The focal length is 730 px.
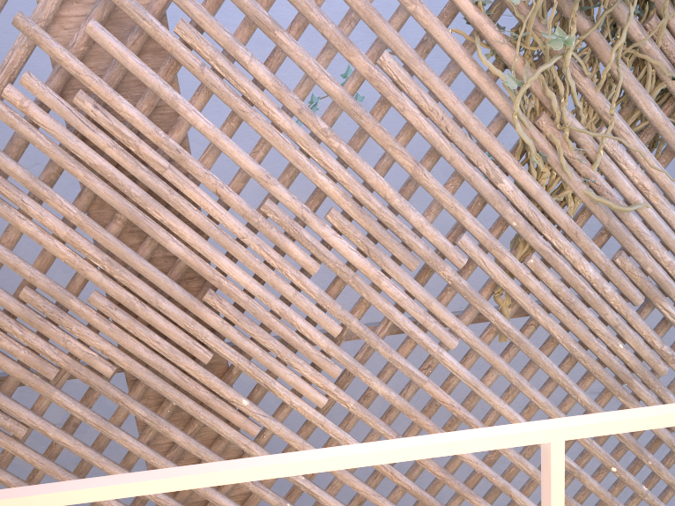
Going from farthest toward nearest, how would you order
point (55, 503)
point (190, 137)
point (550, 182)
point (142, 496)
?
1. point (190, 137)
2. point (550, 182)
3. point (142, 496)
4. point (55, 503)

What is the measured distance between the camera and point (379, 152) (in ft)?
10.7

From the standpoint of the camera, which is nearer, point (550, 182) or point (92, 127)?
point (92, 127)

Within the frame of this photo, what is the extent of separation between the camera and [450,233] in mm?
1896

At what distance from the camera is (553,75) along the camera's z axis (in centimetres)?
184

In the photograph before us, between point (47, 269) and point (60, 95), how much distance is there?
1.16ft

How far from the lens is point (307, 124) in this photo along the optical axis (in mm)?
1767

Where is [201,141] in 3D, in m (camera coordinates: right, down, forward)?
(-0.53, -0.40, 3.22)

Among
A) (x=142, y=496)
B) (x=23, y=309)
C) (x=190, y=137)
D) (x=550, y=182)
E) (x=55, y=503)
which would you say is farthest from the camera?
(x=190, y=137)

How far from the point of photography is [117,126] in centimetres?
170

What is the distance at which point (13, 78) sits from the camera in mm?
1722

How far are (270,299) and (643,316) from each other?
101 cm

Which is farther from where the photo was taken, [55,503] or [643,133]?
[643,133]

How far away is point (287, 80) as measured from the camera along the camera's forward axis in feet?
10.6

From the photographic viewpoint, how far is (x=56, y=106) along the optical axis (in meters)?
1.67

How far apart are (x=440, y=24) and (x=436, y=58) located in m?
1.49

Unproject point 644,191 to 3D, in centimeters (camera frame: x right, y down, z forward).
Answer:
(76, -14, 192)

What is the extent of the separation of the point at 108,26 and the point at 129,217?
14.7 inches

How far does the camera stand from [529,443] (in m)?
0.38

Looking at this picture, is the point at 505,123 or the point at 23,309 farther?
the point at 505,123

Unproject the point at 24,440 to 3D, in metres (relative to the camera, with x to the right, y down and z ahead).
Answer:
(-0.75, 0.43, 1.73)

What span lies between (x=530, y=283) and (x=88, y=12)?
111 centimetres

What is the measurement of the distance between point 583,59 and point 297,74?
1529mm
